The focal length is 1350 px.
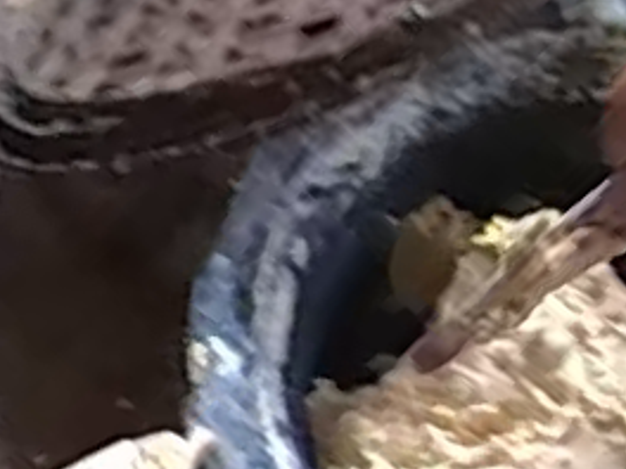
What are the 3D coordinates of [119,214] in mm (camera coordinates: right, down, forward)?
(-134, -14, 969)

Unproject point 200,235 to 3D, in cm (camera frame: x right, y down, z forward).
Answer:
(-7.6, 0.1, 92.9)

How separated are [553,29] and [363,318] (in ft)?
0.74

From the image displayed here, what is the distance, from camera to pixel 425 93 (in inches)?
33.12

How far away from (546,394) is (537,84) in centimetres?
20.5

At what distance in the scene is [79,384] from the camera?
90.0cm

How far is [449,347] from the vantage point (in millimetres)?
617

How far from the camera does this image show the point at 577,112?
85.1 cm

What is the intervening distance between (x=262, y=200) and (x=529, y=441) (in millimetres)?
205

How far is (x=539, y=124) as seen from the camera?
2.826 feet

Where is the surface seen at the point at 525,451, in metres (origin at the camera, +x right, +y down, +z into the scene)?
(0.118, 0.121, 0.739)

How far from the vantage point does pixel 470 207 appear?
0.91 metres

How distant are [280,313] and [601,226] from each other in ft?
0.93

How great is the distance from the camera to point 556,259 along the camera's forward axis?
55.4 centimetres

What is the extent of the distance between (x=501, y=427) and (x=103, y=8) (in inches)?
16.57

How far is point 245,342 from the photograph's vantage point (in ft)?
2.45

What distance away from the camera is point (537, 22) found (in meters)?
0.82

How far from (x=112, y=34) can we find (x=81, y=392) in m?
0.23
